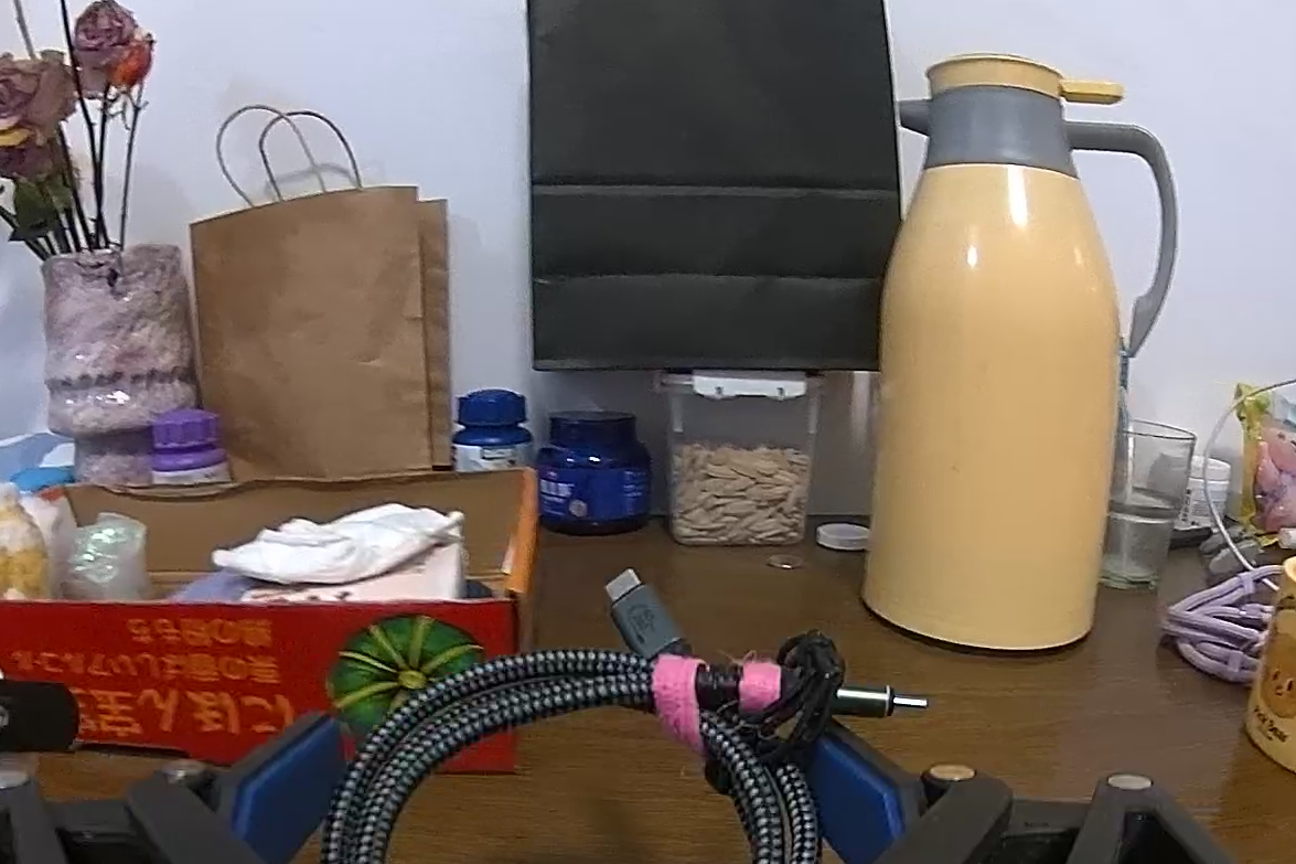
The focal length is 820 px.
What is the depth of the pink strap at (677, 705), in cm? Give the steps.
Real size ≈ 1.5 cm
Endpoints: (677, 656), (677, 739)
Apparent size = 739 − 656 = 83 px
Distance from the camera = focal length × real size / apparent size = 820 × 1.5 / 83 = 14.8 cm
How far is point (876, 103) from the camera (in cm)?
46.2
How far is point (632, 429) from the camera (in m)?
0.608
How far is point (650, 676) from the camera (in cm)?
14.7
